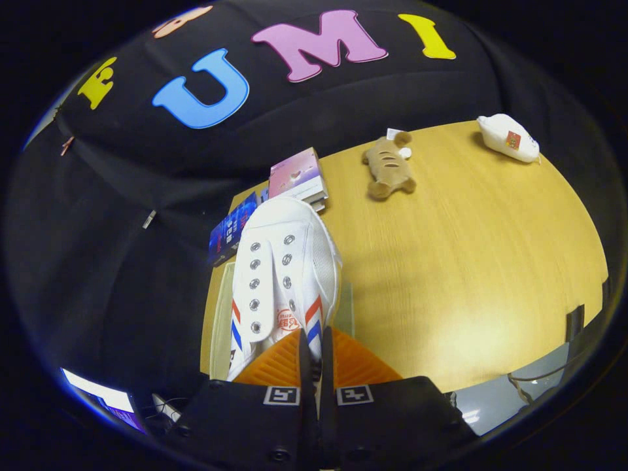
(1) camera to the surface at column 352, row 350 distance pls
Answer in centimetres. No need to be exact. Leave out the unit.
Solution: 10
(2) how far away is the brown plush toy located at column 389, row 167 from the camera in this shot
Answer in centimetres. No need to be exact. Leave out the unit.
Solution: 48
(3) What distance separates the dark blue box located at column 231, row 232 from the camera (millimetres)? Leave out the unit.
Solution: 639
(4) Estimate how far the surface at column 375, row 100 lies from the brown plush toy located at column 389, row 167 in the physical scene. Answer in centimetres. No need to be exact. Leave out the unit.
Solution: 34
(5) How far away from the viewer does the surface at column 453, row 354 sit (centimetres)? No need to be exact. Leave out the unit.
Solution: 25
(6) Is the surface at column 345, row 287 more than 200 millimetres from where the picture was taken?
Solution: Yes.
